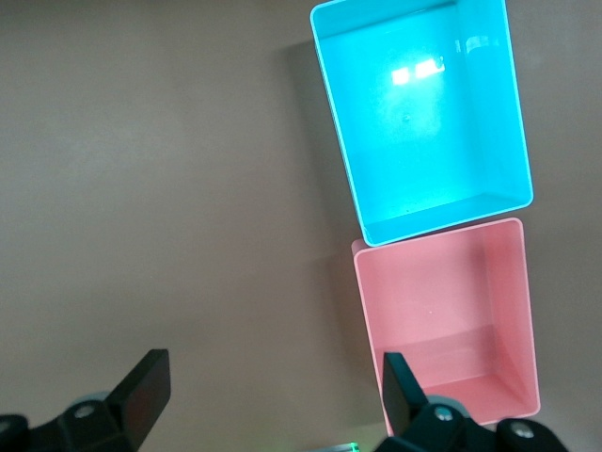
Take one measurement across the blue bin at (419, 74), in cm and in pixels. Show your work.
True span ≈ 25.0 cm
Edges: (336, 127), (516, 91)
Span in pixels = √((516 − 336)² + (127 − 91)²) = 184 px
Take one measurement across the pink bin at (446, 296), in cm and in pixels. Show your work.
True span ≈ 25.0 cm
Edges: (370, 339), (530, 316)
Span in pixels = √((530 − 370)² + (339 − 316)²) = 162 px
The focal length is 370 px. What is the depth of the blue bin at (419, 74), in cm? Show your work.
Distance from the camera = focal length × true span ÷ span in pixels = 370 × 25.0 ÷ 184 = 50.3 cm
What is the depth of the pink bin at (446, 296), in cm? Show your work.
Distance from the camera = focal length × true span ÷ span in pixels = 370 × 25.0 ÷ 162 = 57.1 cm
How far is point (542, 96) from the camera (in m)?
0.562
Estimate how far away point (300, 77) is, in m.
0.557
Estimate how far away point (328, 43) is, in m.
0.548
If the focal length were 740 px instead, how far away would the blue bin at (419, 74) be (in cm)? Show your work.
Distance from the camera = focal length × true span ÷ span in pixels = 740 × 25.0 ÷ 184 = 100.5 cm
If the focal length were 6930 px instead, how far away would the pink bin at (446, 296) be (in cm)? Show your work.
Distance from the camera = focal length × true span ÷ span in pixels = 6930 × 25.0 ÷ 162 = 1069.4 cm
